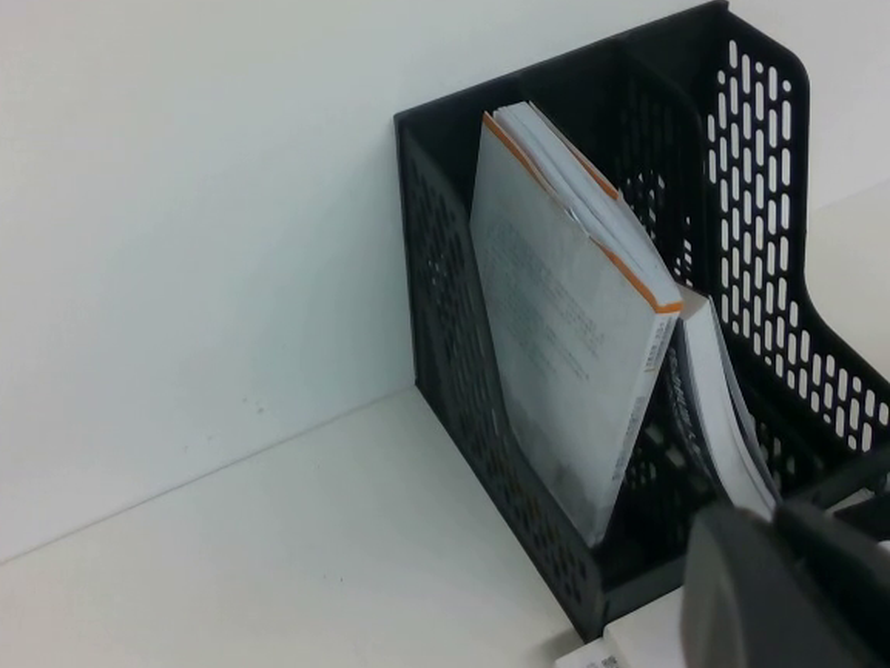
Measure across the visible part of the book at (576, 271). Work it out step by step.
True size ≈ 23.3 cm
Endpoints: (545, 117), (620, 485)
Size in the image = √((620 - 545)² + (485 - 117)²) = 376 px
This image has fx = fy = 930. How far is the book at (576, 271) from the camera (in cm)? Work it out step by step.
Depth = focal length × true size / size in the image = 930 × 23.3 / 376 = 57.6 cm
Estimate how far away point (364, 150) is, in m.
0.599
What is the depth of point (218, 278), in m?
0.614
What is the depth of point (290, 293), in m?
0.654
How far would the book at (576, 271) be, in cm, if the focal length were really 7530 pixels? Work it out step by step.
Depth = focal length × true size / size in the image = 7530 × 23.3 / 376 = 466.6 cm
